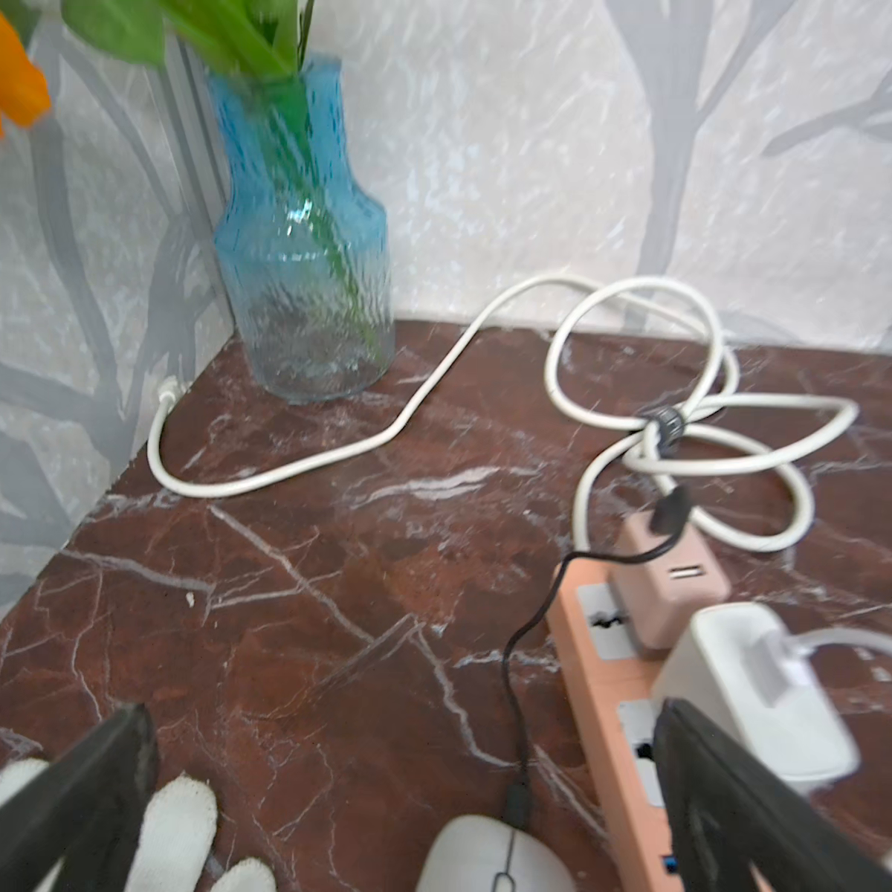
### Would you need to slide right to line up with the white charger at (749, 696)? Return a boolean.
True

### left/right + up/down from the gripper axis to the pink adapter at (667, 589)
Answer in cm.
9.5 centimetres right; 3.6 centimetres down.

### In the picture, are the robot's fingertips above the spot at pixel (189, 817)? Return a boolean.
True.

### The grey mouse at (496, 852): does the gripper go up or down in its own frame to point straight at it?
Down.

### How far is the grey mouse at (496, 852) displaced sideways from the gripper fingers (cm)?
3.3 centimetres right.

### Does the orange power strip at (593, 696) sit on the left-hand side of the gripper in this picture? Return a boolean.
False

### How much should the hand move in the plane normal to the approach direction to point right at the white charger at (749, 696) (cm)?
9.9 centimetres right; 3.7 centimetres down.

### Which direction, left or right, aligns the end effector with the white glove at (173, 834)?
Left.

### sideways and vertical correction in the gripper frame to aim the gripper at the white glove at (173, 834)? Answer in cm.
9.1 centimetres left; 13.1 centimetres down.

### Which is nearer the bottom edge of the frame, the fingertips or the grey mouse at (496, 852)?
The grey mouse at (496, 852).

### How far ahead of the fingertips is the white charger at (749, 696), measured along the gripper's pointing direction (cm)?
3.4 centimetres.

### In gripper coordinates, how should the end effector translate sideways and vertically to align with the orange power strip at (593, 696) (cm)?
7.5 centimetres right; 8.4 centimetres down.

